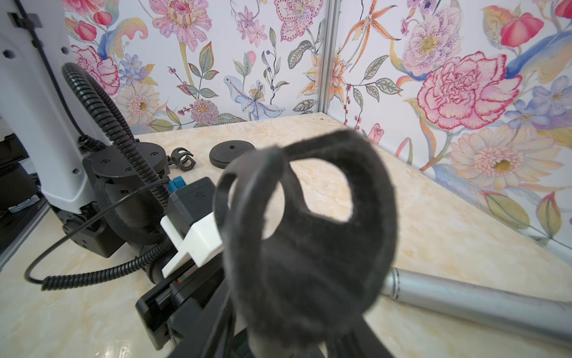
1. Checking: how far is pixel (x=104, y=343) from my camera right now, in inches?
Approximately 7.8 in.
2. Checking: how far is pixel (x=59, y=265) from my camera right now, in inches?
Approximately 10.2 in.
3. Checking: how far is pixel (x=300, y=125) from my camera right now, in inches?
Approximately 26.0 in.
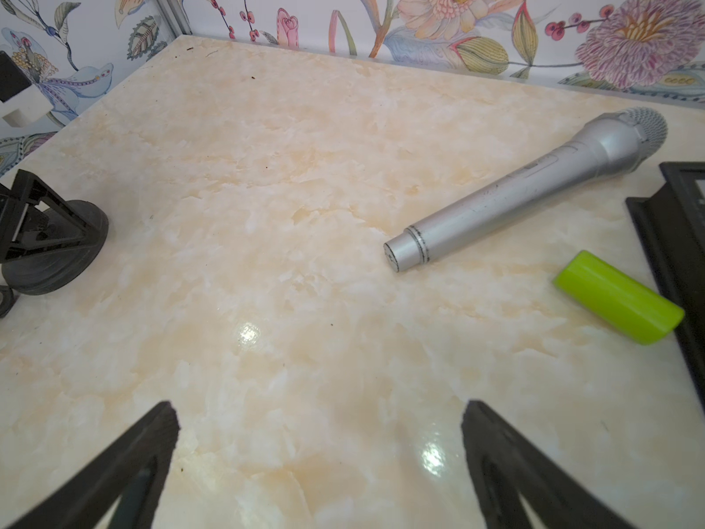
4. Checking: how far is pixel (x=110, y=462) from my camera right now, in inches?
Approximately 2.5 in.
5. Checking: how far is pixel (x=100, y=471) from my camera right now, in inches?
Approximately 2.4 in.
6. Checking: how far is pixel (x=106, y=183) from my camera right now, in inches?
Approximately 13.7 in.
